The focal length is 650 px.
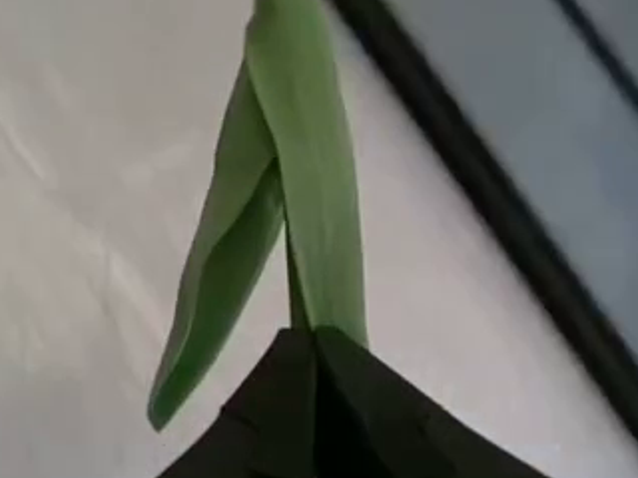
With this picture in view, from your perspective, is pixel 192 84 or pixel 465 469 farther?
pixel 192 84

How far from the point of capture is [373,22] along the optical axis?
0.382 m

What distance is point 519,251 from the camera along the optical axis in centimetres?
38.6

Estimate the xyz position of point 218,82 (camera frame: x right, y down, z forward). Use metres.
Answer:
(-0.054, -0.082, 0.339)

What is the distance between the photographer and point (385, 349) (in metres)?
0.341

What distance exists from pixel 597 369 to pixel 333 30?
24.5cm

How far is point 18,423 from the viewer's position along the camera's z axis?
0.263m

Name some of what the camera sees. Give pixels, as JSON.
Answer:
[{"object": "green stem", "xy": [298, 162]}]

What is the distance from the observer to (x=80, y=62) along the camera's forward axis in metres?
0.312

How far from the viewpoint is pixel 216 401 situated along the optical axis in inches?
11.80

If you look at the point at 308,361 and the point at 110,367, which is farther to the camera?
the point at 110,367

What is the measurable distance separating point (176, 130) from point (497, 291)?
0.198 m

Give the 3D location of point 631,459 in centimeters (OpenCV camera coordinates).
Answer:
(17.5, 12.5, 38.7)

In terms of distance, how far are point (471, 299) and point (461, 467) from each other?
31.2cm

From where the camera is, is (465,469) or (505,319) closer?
(465,469)

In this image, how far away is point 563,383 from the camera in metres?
0.380

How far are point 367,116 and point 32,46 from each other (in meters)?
0.181

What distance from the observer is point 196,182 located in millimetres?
321
